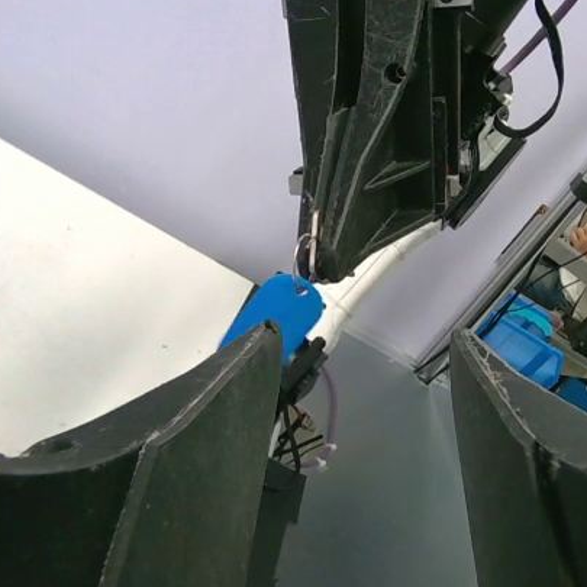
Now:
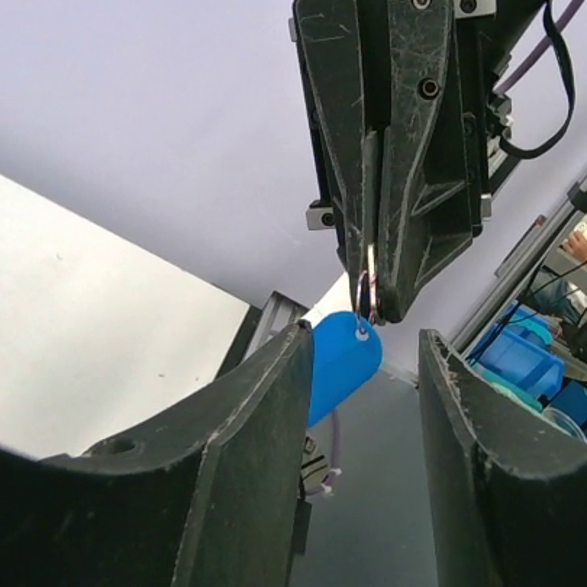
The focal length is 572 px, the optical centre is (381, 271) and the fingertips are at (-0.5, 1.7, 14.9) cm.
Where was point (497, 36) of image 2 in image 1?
[489, 20]
